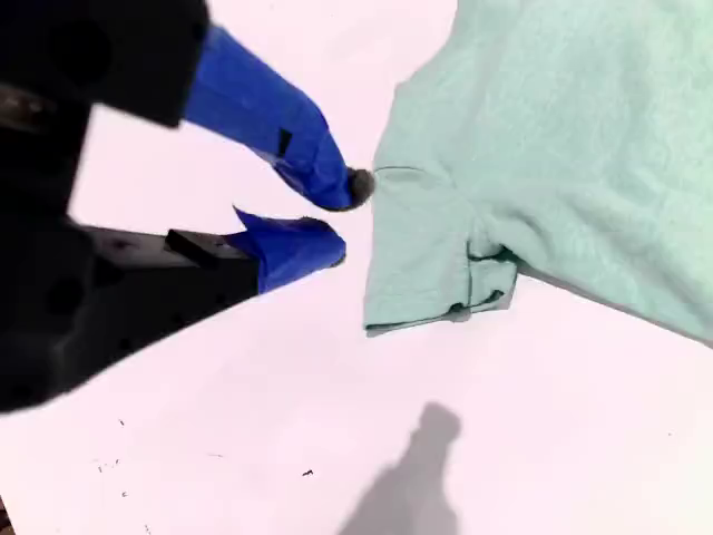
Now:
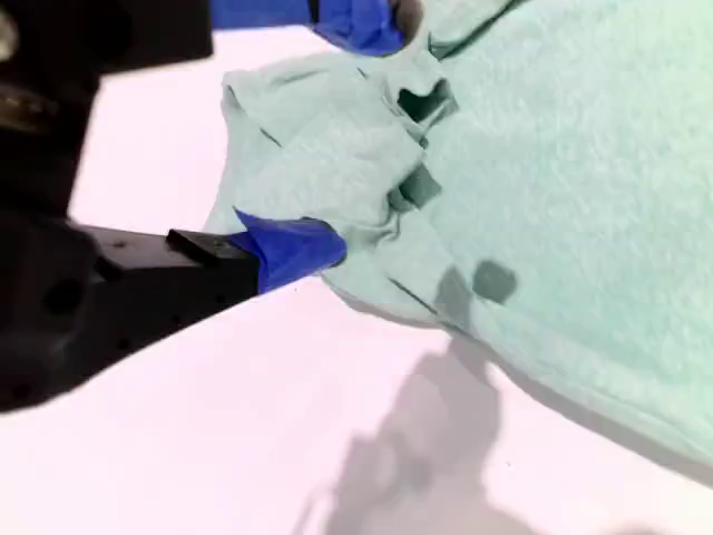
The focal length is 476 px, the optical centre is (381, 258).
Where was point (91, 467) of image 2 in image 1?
[137, 372]
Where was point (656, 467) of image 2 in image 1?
out of view
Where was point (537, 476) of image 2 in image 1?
[693, 481]
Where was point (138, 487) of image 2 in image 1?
[181, 401]
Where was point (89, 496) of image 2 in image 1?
[122, 400]
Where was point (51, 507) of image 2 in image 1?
[75, 404]
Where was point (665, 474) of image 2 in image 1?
out of view
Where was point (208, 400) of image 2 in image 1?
[292, 329]
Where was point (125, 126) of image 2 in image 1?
[293, 72]
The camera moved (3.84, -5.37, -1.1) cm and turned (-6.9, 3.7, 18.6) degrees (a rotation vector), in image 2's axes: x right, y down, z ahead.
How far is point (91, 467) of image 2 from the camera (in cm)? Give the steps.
In image 1: (137, 372)
Lens distortion: too large to triangulate
Depth by eye: about 29.0 cm
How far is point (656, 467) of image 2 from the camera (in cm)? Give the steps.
In image 1: out of view, so can't triangulate
Depth by eye: about 13.3 cm
